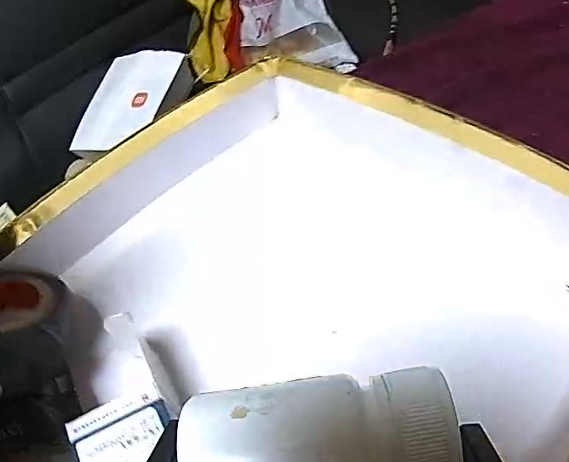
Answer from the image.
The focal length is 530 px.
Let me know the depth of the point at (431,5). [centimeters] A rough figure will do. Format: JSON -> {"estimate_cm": 105}
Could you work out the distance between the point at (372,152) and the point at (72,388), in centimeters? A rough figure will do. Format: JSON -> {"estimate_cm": 18}
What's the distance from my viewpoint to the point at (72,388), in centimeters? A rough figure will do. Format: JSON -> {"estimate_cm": 19}
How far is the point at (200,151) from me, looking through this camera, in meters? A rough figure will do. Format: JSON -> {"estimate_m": 0.28}
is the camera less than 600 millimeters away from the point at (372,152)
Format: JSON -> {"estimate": true}
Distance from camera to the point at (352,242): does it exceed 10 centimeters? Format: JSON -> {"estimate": true}
